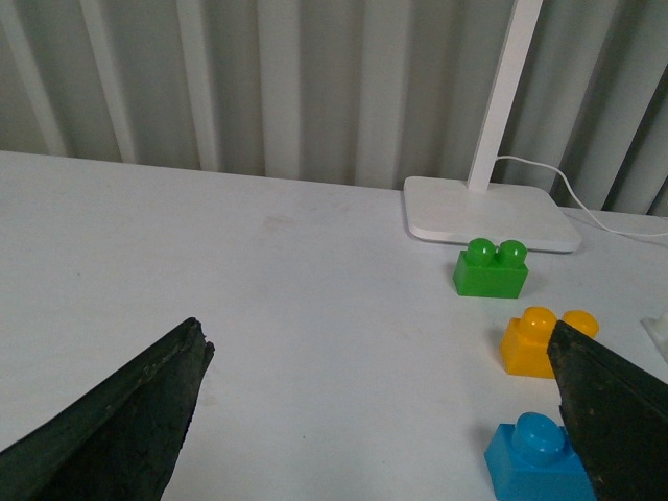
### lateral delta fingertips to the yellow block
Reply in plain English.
For the yellow block: 14.4cm right.

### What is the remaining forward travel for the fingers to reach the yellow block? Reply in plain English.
Something like 17.4cm.

